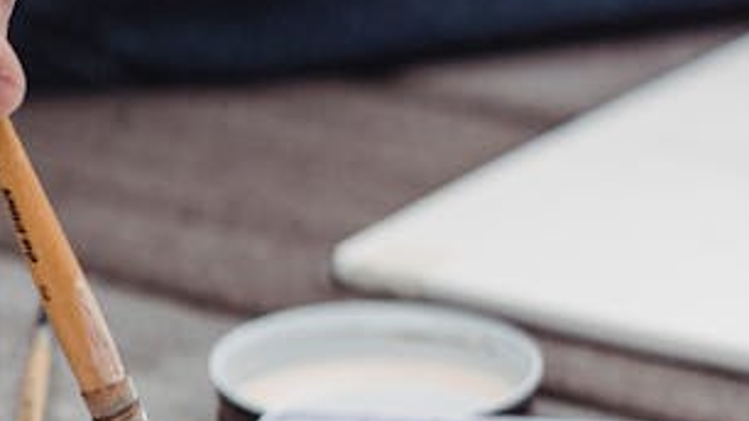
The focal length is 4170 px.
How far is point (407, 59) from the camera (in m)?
1.283
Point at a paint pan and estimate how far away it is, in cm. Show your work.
Position in the image: (370, 363)
Opposite edges: (209, 368), (542, 358)
Size in the image = √((542 - 209)² + (368 - 358)²) = 333 px
True size ≈ 7.9 cm
Distance = focal length × true size / size in the image = 4170 × 7.9 / 333 = 98.9 cm
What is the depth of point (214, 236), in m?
1.107
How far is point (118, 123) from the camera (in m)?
1.216
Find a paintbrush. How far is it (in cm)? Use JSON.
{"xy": [74, 321], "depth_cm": 79.4}
